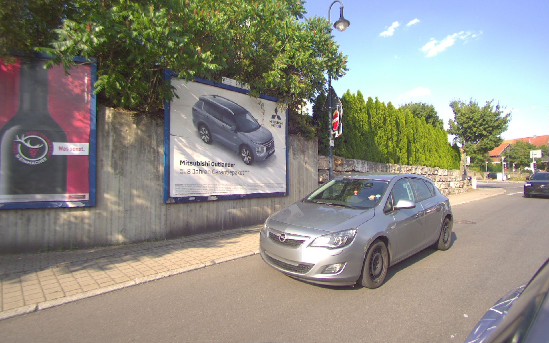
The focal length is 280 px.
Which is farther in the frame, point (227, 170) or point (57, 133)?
point (227, 170)

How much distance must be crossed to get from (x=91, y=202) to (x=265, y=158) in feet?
13.8

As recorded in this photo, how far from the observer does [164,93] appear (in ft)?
18.9

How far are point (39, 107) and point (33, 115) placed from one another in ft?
0.57

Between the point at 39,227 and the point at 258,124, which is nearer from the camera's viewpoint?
the point at 39,227

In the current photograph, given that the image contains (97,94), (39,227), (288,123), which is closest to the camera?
(39,227)

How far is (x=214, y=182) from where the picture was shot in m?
6.79

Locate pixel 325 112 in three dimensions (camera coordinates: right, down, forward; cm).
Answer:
(207, -205, 1079)

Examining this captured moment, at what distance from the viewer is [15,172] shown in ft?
16.7

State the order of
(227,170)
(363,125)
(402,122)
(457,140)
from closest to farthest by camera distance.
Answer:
(227,170) < (363,125) < (402,122) < (457,140)

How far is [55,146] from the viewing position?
5231 millimetres

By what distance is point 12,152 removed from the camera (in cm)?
507

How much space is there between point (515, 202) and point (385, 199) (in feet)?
48.2

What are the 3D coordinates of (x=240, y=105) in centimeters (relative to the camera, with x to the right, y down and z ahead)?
(-80, -158, 735)

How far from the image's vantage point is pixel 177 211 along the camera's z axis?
6.17 metres

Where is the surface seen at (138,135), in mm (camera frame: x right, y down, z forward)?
(-2708, -646, 5828)

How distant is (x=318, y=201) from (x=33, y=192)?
16.7 feet

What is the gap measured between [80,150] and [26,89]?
1336 millimetres

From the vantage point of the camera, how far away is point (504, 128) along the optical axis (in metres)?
23.1

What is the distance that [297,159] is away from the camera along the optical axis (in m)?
8.93

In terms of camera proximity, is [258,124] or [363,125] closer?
[258,124]

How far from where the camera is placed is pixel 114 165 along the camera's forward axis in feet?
18.4

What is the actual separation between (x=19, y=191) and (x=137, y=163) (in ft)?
6.49
